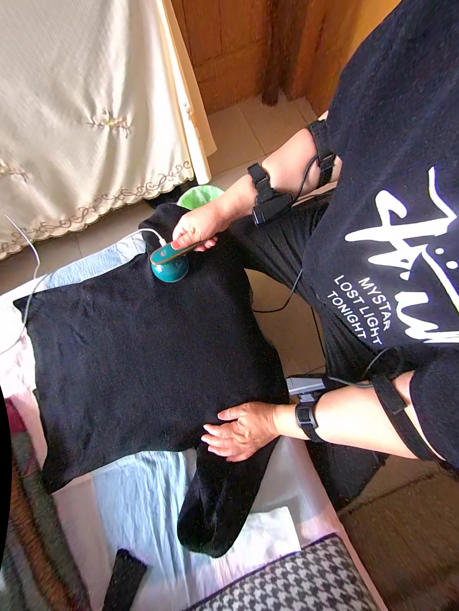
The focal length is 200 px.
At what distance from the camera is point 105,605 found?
34.5cm

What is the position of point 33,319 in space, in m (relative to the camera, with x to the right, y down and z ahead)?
(-0.443, 0.032, 0.441)

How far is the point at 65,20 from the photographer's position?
452mm

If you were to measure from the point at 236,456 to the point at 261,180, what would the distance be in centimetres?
50.9

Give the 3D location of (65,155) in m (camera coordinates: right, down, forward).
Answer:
(-0.575, -0.528, 0.686)

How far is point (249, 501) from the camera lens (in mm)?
354

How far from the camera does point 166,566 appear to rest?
14.39 inches

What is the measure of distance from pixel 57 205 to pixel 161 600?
3.963ft

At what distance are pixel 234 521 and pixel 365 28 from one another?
1.799m

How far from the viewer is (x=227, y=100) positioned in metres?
1.112

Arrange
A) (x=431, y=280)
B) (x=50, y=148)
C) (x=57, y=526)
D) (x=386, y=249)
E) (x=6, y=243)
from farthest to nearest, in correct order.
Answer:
(x=6, y=243) > (x=50, y=148) > (x=57, y=526) > (x=386, y=249) > (x=431, y=280)

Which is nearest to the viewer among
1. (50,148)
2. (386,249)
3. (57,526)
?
(386,249)

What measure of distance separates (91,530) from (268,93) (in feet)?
6.111

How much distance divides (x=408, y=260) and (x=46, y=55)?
2.975 ft

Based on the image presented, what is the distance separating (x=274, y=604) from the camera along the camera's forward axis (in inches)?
11.70

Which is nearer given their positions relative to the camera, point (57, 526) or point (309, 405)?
point (309, 405)

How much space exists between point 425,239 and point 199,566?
0.639 metres

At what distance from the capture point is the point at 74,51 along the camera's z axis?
492 mm

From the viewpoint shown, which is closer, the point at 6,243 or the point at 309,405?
the point at 309,405

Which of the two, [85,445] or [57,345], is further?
[57,345]

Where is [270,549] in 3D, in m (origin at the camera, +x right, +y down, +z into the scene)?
(0.073, 0.440, 0.352)

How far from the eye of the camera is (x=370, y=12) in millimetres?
848

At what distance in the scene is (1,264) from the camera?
114.8 centimetres
